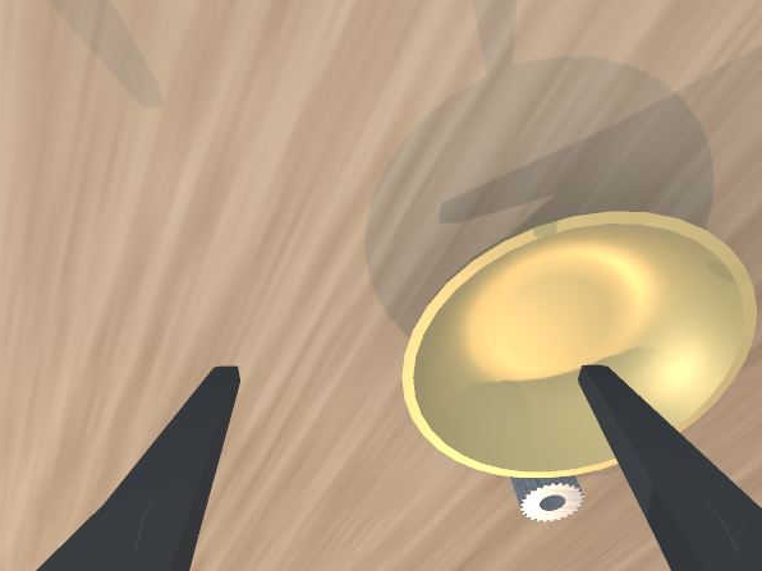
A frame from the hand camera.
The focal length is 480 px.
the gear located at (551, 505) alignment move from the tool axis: right: 5.9 cm and down: 9.0 cm
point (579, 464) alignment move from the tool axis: right: 5.9 cm and down: 5.8 cm
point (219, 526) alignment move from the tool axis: left: 6.8 cm and down: 12.2 cm
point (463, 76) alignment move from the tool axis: right: 1.3 cm and up: 5.4 cm
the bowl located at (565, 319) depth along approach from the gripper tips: 3.8 cm
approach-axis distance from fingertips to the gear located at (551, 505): 2.6 cm
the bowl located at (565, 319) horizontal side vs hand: right
